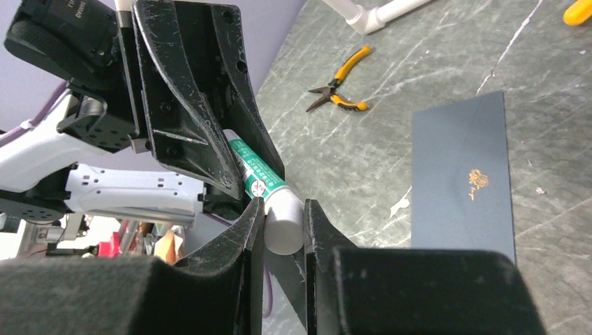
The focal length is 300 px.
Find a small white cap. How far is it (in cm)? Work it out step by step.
Location: (284, 207)
Edges: (284, 188), (284, 255)
Apparent span = 255 − 188 = 67 px
Actual span ≈ 3.2 cm
Distance = focal length × actual span / apparent span = 300 × 3.2 / 67 = 14.3 cm
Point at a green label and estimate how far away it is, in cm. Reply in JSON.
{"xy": [262, 179], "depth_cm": 16.3}
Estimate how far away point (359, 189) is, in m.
0.46
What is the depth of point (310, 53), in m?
0.65
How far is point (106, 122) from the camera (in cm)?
27.7
